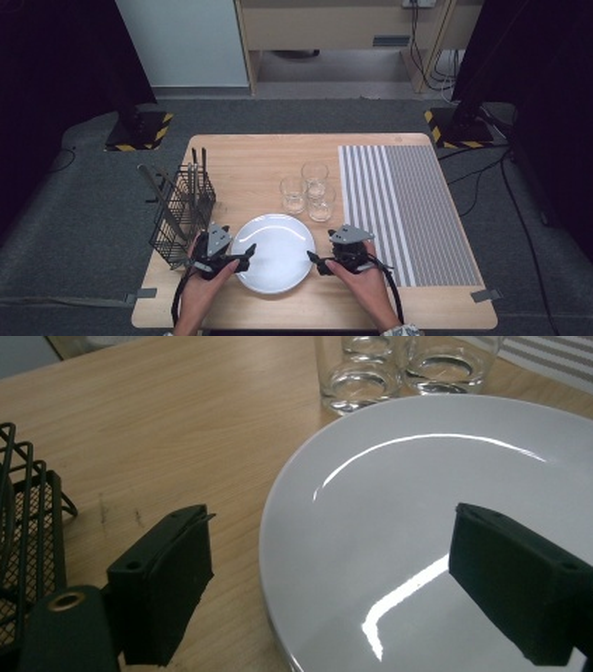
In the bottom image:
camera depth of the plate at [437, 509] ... 17 cm
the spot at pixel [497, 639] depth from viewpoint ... 13 cm
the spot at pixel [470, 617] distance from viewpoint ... 13 cm
